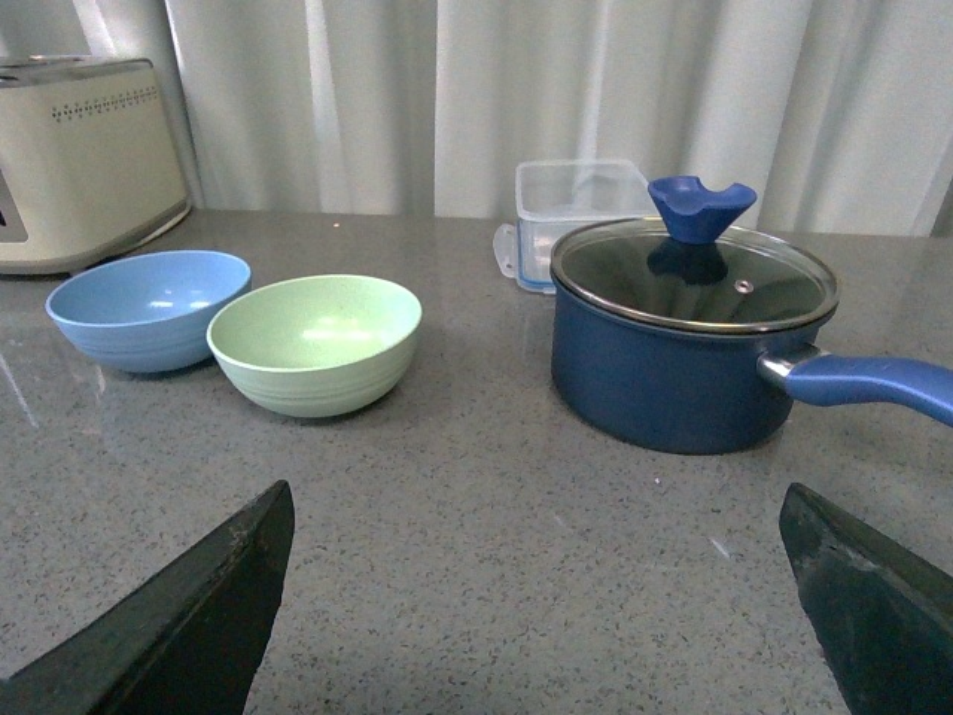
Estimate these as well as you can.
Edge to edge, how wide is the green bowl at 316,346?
0.127 meters, roughly.
